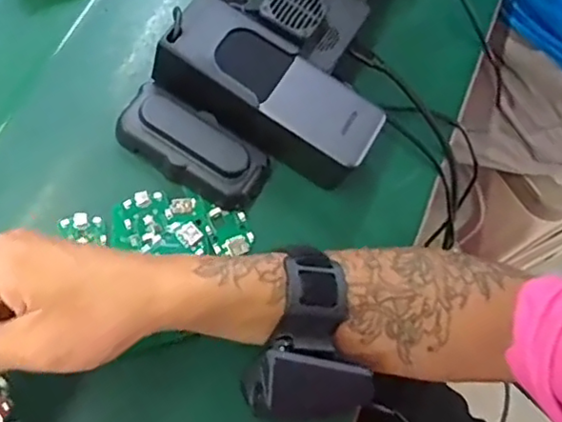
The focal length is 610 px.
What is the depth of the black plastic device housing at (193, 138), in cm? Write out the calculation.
Edges: (127, 105), (259, 194)
True span ≈ 11.2 cm
Span in the image = √((259 − 127)² + (194 − 105)²) = 159 px
Depth = focal length × true span / span in the image = 610 × 11.2 / 159 = 43.0 cm
